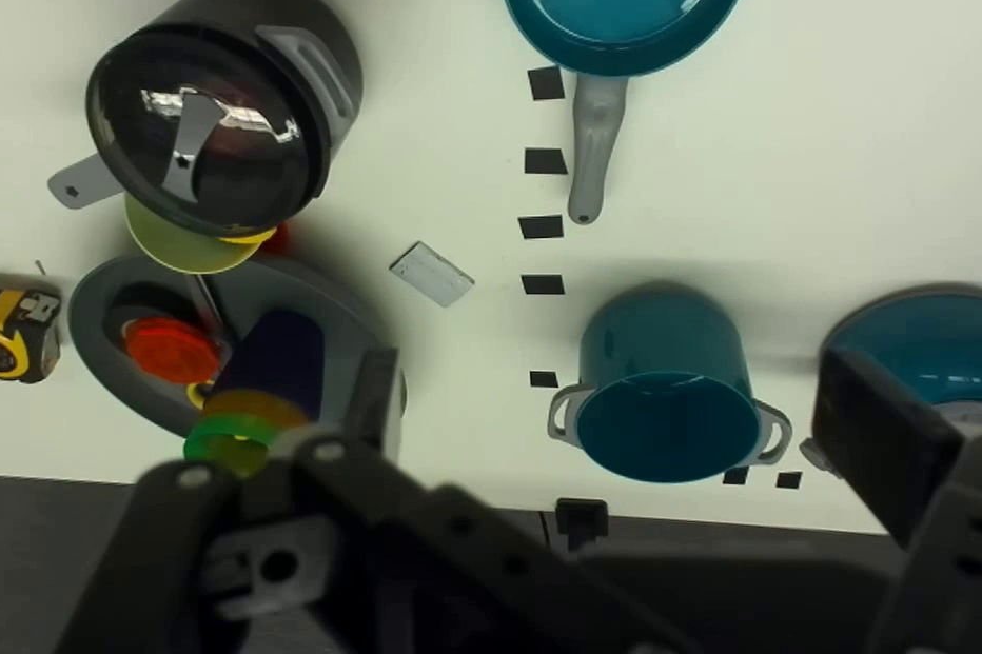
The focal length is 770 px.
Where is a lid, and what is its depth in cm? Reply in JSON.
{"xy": [204, 134], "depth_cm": 36.5}
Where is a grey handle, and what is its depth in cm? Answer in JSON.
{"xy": [598, 97], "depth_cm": 41.1}
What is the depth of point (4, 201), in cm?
54.4
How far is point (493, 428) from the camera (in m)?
0.660
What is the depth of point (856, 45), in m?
0.395
